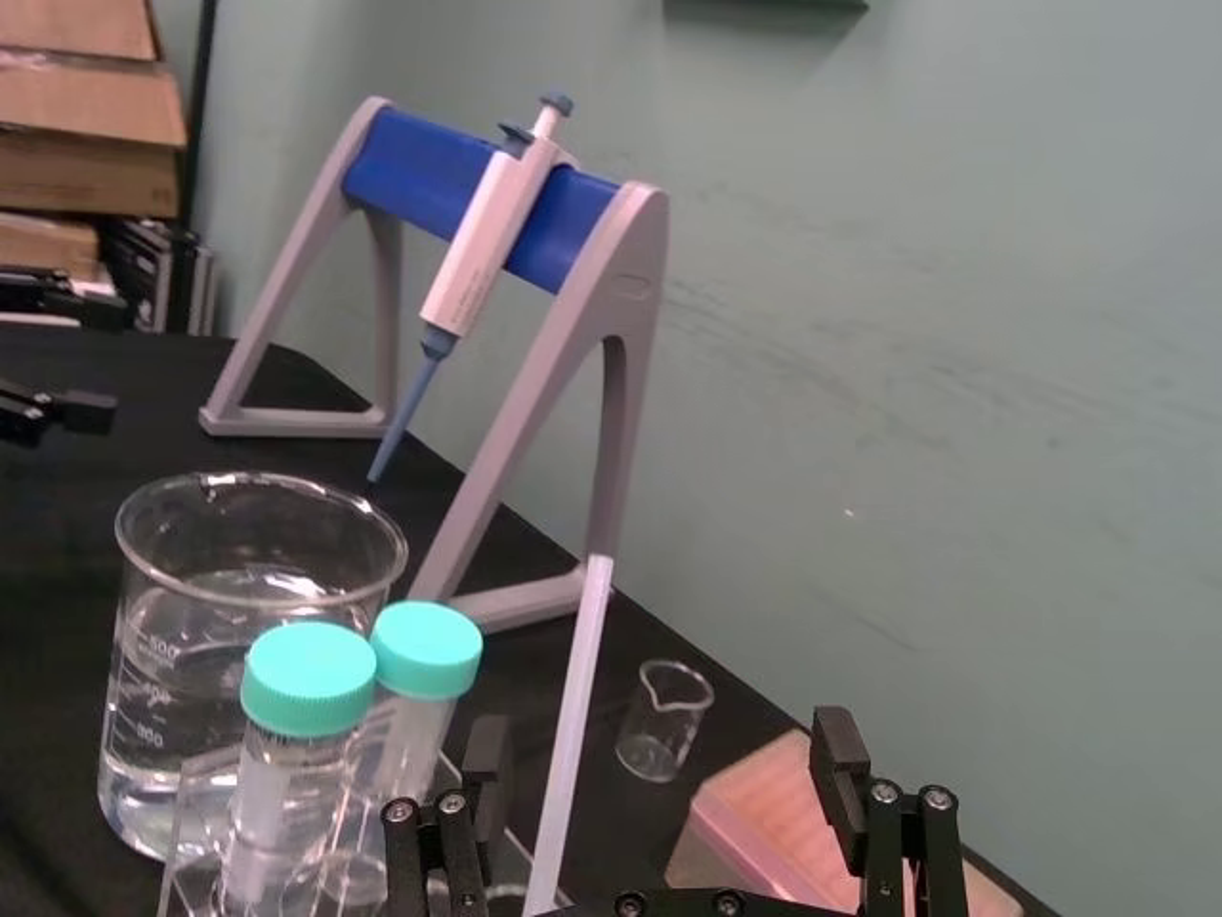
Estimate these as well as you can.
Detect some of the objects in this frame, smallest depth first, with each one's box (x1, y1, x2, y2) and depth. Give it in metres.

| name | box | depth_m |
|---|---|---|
| white plastic stick | [523, 554, 613, 917] | 0.176 |
| glass beaker with water | [97, 472, 407, 858] | 0.283 |
| pink pipette tip box | [666, 730, 1023, 917] | 0.303 |
| small glass beaker | [617, 659, 714, 783] | 0.377 |
| white micropipette | [367, 96, 577, 483] | 0.412 |
| cardboard box | [0, 212, 99, 281] | 1.450 |
| cardboard box | [0, 52, 185, 218] | 1.486 |

